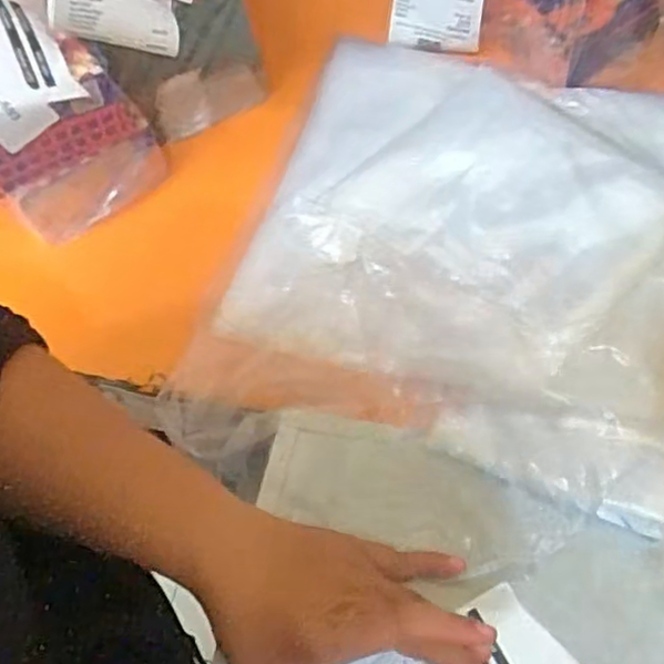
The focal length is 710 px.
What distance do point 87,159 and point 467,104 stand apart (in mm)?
287

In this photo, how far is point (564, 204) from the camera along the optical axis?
1.679 ft

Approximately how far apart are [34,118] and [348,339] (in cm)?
24.5

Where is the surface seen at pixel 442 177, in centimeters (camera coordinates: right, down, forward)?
(8.4, -11.4, 53.1)

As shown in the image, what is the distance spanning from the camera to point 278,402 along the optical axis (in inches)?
18.05

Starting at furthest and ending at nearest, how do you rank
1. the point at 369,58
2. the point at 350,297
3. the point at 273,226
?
the point at 369,58, the point at 273,226, the point at 350,297

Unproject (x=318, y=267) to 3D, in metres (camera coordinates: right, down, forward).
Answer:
(-0.008, -0.044, 0.500)

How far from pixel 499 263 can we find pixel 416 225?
0.067 m

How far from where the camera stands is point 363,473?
1.438ft

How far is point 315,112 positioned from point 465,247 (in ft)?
0.571

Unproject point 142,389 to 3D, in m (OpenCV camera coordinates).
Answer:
(-0.129, 0.041, 0.497)

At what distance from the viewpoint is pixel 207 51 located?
552 mm

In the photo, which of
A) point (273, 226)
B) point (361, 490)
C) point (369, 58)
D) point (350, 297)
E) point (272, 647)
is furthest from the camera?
point (369, 58)

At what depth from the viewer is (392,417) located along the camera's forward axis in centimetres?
44.5

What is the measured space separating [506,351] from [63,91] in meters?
0.330

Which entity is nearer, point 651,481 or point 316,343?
point 651,481

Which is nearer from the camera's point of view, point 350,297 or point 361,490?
point 361,490

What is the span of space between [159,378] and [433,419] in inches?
7.56

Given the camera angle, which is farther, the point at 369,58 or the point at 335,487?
the point at 369,58

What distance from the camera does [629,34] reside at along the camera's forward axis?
57.6cm

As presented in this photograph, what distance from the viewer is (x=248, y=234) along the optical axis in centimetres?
53.7

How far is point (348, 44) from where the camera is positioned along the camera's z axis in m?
0.626

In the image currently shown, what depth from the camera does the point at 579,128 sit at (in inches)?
21.36
